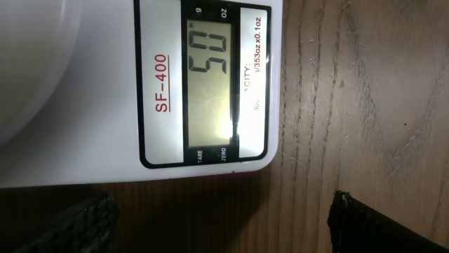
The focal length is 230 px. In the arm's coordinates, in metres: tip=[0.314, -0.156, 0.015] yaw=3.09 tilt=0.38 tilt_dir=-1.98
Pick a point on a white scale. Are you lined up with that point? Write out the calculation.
White scale: pixel (159, 112)
Going straight down, the gripper lands at: (216, 184)
Gap right in the picture ≈ -0.026 m
Gap up in the picture ≈ 0.040 m
Picture right, in the arm's axes = (cos(yaw), sin(yaw)) = (cos(3.09), sin(3.09)) = (-0.999, 0.052)
Picture up, in the arm's axes = (-sin(yaw), cos(yaw)) = (-0.052, -0.999)
Move = gap right × picture right + gap up × picture up = -0.026 × (-0.999, 0.052) + 0.040 × (-0.052, -0.999) = (0.024, -0.041) m
Target = tip + move = (0.314, -0.156) + (0.024, -0.041) = (0.338, -0.197) m
Length of the move = √(0.024² + (-0.041)²) = 0.048 m
Lined up (within 0.02 m)? 0.048 ≥ 0.02, so no
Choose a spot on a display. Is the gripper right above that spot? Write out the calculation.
Display: pixel (208, 34)
Going straight down, the gripper lands at: (216, 184)
Gap right in the picture ≈ -0.007 m
Gap up in the picture ≈ 0.072 m
Picture right, in the arm's axes = (cos(yaw), sin(yaw)) = (cos(3.09), sin(3.09)) = (-0.999, 0.052)
Picture up, in the arm's axes = (-sin(yaw), cos(yaw)) = (-0.052, -0.999)
Move = gap right × picture right + gap up × picture up = -0.007 × (-0.999, 0.052) + 0.072 × (-0.052, -0.999) = (0.003, -0.072) m
Target = tip + move = (0.314, -0.156) + (0.003, -0.072) = (0.317, -0.228) m
Length of the move = √(0.003² + (-0.072)²) = 0.072 m
Lined up (within 0.02 m)? 0.072 ≥ 0.02, so no
